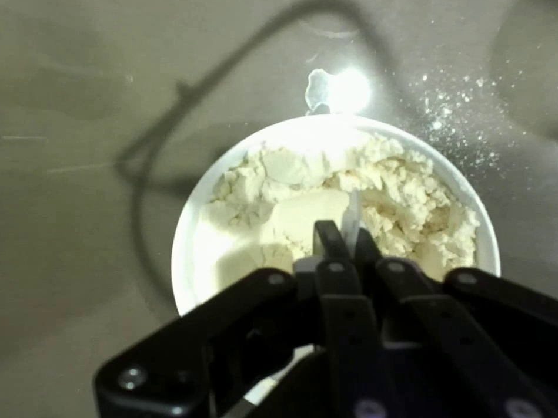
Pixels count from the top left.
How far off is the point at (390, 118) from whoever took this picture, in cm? 26.7
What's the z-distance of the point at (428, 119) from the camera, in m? 0.265
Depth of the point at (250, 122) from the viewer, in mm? 276
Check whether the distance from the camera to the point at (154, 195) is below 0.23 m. No
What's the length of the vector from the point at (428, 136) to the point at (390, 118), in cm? 2.6
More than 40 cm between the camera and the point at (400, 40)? No
